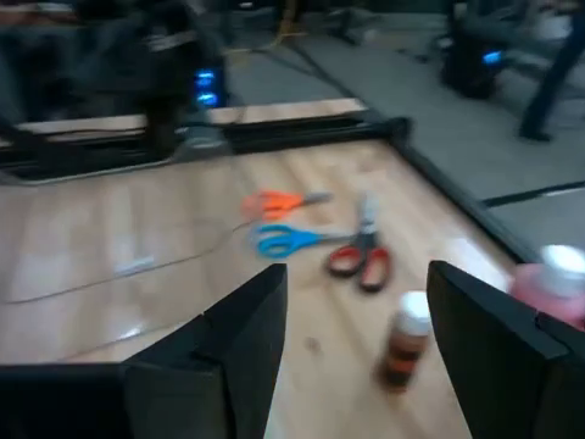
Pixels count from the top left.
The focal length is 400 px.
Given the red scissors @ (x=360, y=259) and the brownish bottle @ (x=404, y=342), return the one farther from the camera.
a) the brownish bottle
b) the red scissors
b
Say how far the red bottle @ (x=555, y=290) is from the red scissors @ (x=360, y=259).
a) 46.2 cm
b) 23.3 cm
b
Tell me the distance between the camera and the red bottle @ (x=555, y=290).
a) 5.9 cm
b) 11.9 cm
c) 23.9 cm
c
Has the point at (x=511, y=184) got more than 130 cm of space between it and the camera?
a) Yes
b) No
a
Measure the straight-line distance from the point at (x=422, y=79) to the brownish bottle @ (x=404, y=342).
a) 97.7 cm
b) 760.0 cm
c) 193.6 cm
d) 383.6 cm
d
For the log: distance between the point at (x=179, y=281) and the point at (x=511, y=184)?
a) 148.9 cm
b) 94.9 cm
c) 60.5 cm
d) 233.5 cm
d
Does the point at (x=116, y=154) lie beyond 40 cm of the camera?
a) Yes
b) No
a
